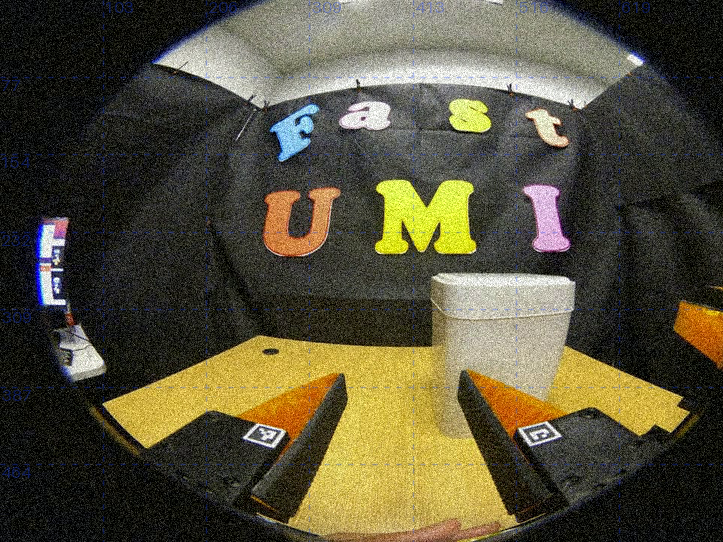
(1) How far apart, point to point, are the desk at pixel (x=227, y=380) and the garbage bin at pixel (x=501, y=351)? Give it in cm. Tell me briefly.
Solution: Straight line: 55.0 cm.
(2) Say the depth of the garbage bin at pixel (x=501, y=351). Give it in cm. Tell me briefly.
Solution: Somewhere near 23.5 cm.
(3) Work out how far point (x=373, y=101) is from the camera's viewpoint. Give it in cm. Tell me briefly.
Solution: The camera is 89.8 cm from point (x=373, y=101).
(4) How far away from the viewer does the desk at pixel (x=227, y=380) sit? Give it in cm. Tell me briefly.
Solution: Estimated at 43.8 cm.
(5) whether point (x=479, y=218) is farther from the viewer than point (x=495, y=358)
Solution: Yep
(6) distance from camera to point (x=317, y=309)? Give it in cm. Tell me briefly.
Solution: About 83.4 cm.
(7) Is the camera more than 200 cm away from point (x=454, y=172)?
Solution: Nope
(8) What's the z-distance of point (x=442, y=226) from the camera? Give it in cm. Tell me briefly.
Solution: Around 79.8 cm.
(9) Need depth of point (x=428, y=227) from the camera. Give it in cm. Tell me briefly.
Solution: 81.1 cm from the camera.
